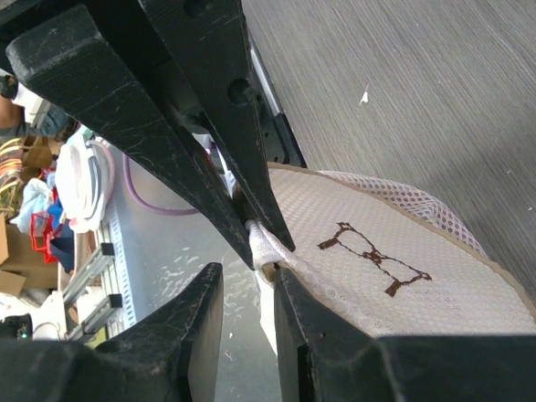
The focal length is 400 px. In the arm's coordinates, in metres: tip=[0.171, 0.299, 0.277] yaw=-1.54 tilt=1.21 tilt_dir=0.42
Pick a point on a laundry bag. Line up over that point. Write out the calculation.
Laundry bag: pixel (387, 259)
Spot straight below the gripper: (470, 282)
Error right in the picture ≈ 0.021 m, ignoring height (the point only appears left of the landing spot because of the viewpoint)
Error up in the picture ≈ 0.007 m
Picture right, in the arm's axes = (cos(yaw), sin(yaw)) = (cos(-1.54), sin(-1.54)) = (0.031, -1.000)
Picture up, in the arm's axes = (-sin(yaw), cos(yaw)) = (1.000, 0.031)
Move = error right × picture right + error up × picture up = 0.021 × (0.031, -1.000) + 0.007 × (1.000, 0.031) = (0.008, -0.021) m
New position = tip + move = (0.171, 0.299) + (0.008, -0.021) = (0.179, 0.278) m
Length of the move = √(0.008² + (-0.021)²) = 0.022 m
Lined up already (within 0.02 m)? 0.022 ≥ 0.02, so no
